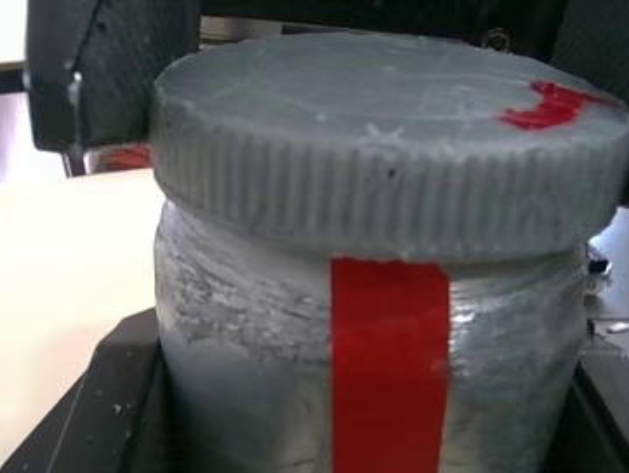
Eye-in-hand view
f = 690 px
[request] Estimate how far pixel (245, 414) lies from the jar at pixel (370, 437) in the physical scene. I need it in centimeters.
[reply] 1.2 centimetres
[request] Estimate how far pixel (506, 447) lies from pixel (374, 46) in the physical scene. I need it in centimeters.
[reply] 4.8 centimetres
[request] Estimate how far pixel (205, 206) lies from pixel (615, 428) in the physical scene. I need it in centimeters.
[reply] 4.4 centimetres
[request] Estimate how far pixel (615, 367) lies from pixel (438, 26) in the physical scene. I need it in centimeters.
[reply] 6.4 centimetres
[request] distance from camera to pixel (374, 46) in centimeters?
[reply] 8.3 centimetres
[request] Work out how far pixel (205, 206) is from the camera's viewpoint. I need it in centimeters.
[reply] 6.0 centimetres
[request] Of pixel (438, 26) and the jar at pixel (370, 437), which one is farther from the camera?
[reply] Pixel (438, 26)
